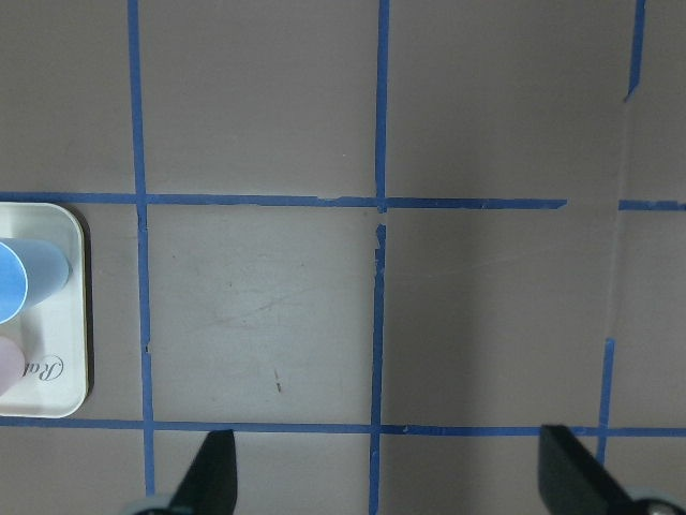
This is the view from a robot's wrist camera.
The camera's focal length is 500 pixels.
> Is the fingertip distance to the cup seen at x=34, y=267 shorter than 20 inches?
Yep
